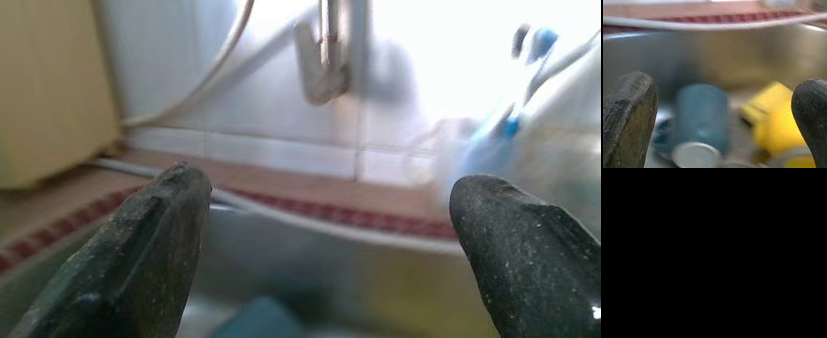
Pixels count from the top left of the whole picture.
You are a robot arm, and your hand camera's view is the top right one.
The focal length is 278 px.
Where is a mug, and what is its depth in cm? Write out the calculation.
Pixel: (701, 121)
Endpoints: (676, 165), (722, 91)
Size in the image = sqrt((722 - 676)^2 + (165 - 91)^2) = 87 px
Physical size: about 11.1 cm
Distance from the camera = focal length * physical size / size in the image = 278 * 11.1 / 87 = 35.5 cm
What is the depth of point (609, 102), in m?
0.074
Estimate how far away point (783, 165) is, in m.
0.330
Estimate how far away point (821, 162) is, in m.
0.083
